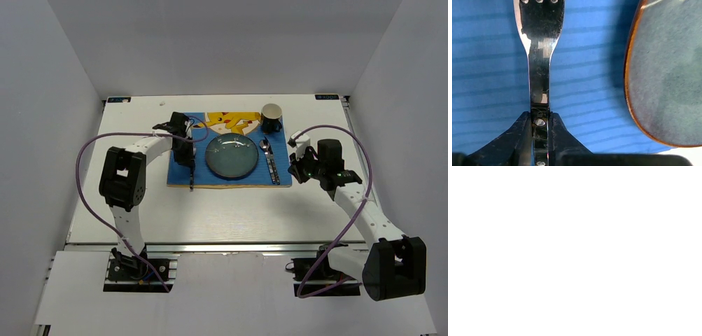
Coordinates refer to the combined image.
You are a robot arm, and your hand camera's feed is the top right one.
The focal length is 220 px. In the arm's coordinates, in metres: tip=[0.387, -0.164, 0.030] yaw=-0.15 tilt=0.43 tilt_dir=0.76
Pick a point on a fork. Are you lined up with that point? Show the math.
Fork: at (539, 41)
Spot straight below the gripper: (541, 117)
Offset right in the picture ≈ -0.003 m
Offset up in the picture ≈ 0.057 m
Picture right, in the arm's axes = (cos(yaw), sin(yaw)) = (cos(-0.15), sin(-0.15)) = (0.989, -0.149)
Picture up, in the arm's axes = (-sin(yaw), cos(yaw)) = (0.149, 0.989)
Move = offset right * picture right + offset up * picture up = -0.003 * (0.989, -0.149) + 0.057 * (0.149, 0.989) = (0.006, 0.057) m
New position = tip + move = (0.387, -0.164) + (0.006, 0.057) = (0.393, -0.107) m
Distance to move = sqrt(0.006^2 + 0.057^2) = 0.057 m
Lined up (within 0.02 m)? 0.057 >= 0.02, so no
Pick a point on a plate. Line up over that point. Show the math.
Plate: at (681, 69)
Spot straight below the gripper: (541, 117)
Offset right in the picture ≈ 0.112 m
Offset up in the picture ≈ 0.021 m
Picture right, in the arm's axes = (cos(yaw), sin(yaw)) = (cos(-0.15), sin(-0.15)) = (0.989, -0.149)
Picture up, in the arm's axes = (-sin(yaw), cos(yaw)) = (0.149, 0.989)
Move = offset right * picture right + offset up * picture up = 0.112 * (0.989, -0.149) + 0.021 * (0.149, 0.989) = (0.114, 0.004) m
New position = tip + move = (0.387, -0.164) + (0.114, 0.004) = (0.501, -0.160) m
Distance to move = sqrt(0.114^2 + 0.004^2) = 0.114 m
Already lined up (within 0.02 m)? 0.114 >= 0.02, so no
